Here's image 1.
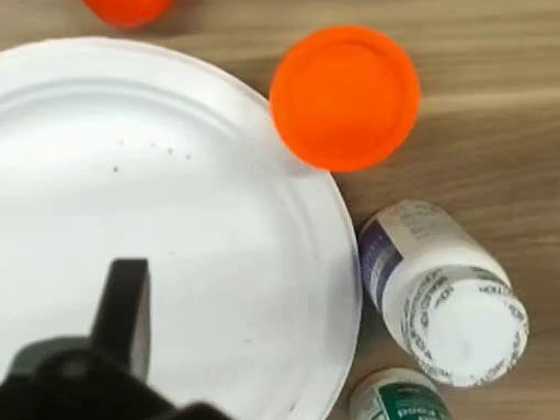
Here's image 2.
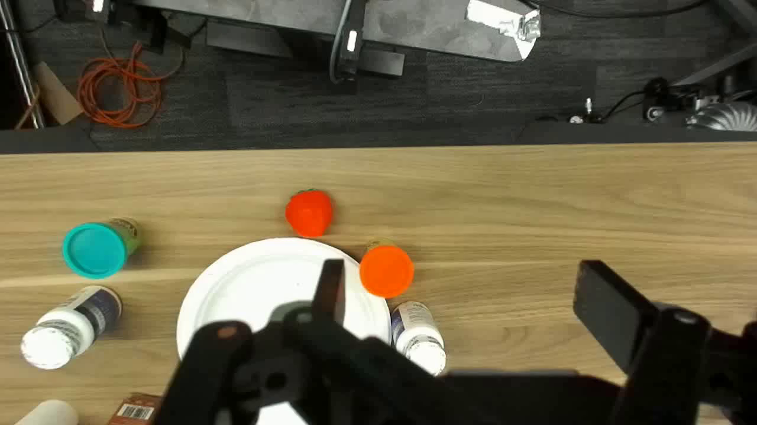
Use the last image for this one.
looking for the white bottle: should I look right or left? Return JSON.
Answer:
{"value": "left"}
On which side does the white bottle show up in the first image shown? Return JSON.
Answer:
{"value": "right"}
